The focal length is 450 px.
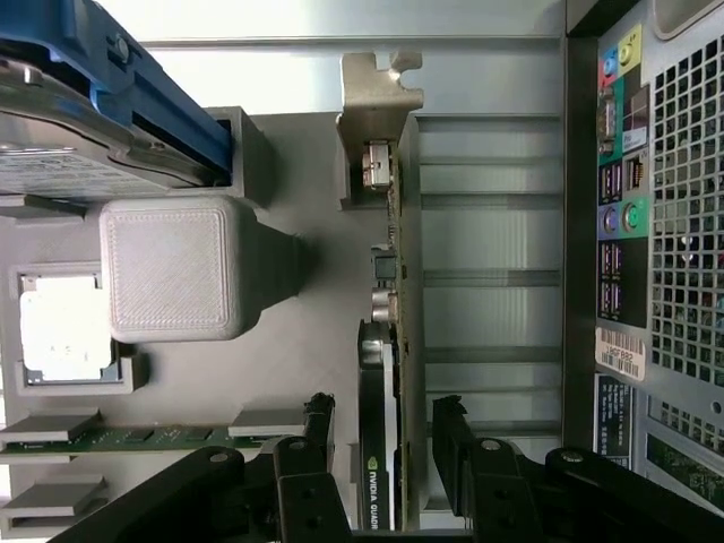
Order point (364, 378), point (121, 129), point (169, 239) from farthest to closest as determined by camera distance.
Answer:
point (364, 378) > point (121, 129) > point (169, 239)

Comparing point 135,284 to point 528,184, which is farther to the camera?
point 528,184

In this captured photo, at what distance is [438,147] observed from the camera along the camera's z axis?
0.230 meters

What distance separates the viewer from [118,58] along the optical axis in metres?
0.099

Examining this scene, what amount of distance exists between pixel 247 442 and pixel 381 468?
0.261 ft

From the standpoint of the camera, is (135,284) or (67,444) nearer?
(135,284)

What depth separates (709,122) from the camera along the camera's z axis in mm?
143

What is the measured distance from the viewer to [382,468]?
156mm

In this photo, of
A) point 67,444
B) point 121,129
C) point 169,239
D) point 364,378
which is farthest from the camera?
point 67,444

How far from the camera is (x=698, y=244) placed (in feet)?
0.491

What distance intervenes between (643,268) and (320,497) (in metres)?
0.161

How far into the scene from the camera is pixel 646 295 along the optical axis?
17.6cm

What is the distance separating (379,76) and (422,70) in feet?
0.450

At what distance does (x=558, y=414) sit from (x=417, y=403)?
7.5 cm

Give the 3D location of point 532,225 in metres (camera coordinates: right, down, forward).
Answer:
(0.088, -0.026, 0.229)

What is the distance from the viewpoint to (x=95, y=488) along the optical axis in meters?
0.225

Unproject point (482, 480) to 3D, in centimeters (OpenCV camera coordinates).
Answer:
(2.5, 4.1, 8.9)

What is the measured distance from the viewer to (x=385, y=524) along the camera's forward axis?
157 mm

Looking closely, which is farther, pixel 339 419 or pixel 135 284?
pixel 339 419

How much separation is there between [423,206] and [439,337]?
69mm

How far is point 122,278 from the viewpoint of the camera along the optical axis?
86mm

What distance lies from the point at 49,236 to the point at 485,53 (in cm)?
24.2

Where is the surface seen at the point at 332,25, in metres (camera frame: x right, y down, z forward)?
(-0.015, -0.129, 0.226)
